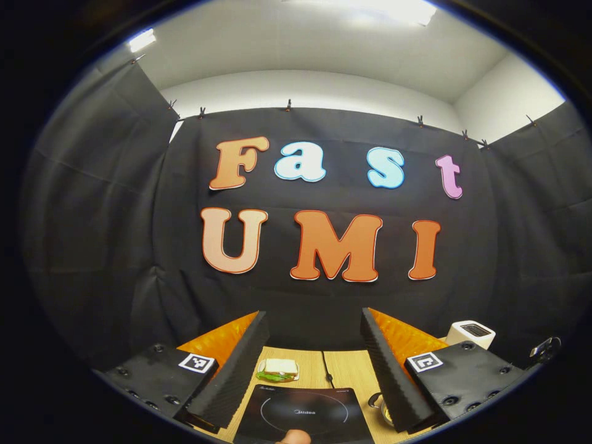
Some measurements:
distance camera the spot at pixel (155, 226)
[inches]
30.6 inches
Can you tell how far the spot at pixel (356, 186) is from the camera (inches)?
31.8 inches
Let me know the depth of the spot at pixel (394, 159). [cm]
82.5 centimeters
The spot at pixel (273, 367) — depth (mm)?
487 millimeters
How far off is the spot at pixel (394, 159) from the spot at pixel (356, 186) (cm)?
27.3 centimeters
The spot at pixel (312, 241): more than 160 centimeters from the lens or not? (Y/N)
N
